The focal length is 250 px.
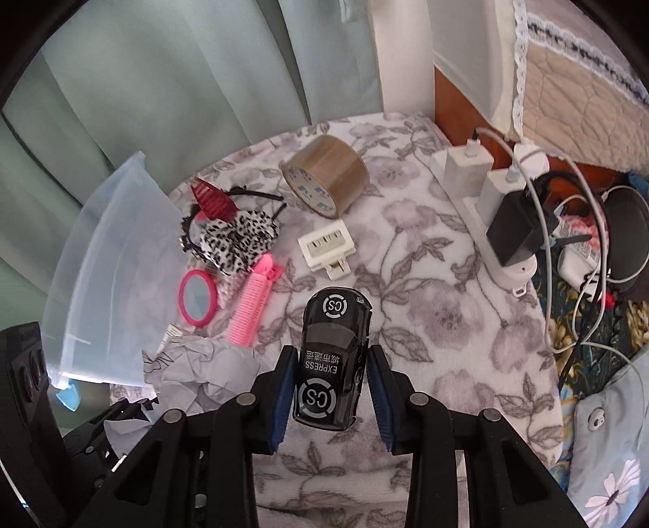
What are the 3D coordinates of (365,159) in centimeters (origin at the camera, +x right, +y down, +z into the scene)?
(5.1, -17.6, 31.3)

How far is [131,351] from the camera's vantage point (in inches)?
8.04

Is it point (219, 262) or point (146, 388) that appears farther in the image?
point (146, 388)

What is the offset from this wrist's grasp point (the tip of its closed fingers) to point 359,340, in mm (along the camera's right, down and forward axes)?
(12, -12, -23)

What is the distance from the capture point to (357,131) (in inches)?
13.61

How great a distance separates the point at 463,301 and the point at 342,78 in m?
0.356

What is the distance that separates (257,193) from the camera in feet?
1.057

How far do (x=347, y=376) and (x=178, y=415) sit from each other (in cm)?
6.9

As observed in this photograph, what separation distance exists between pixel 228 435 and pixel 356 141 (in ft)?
1.271

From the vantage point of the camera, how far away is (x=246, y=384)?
13.3 centimetres

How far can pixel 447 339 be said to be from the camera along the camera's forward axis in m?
0.201

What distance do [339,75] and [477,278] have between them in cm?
34.3

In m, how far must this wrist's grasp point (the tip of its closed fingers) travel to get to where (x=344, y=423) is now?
0.039

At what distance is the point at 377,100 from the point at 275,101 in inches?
6.79

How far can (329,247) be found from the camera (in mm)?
243

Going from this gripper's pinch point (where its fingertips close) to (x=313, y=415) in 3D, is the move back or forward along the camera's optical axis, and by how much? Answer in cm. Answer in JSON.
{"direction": "back", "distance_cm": 3.0}

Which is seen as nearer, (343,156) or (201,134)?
(343,156)

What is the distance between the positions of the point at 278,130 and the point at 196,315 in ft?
1.061

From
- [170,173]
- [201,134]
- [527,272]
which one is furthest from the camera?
[170,173]

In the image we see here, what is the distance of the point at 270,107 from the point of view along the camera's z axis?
12.13 inches

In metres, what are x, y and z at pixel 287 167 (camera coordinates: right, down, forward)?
(-0.046, -0.129, 0.248)

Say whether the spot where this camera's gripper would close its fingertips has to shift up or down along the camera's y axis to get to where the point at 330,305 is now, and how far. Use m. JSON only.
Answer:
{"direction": "up", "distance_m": 0.028}

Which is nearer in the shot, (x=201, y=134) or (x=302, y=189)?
(x=302, y=189)

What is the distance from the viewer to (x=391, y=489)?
0.158 m

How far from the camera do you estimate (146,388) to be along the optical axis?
260 mm

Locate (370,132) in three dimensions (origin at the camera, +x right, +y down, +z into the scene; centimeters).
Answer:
(6.6, -24.4, 33.8)

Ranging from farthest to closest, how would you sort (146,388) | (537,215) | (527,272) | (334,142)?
(146,388), (334,142), (527,272), (537,215)
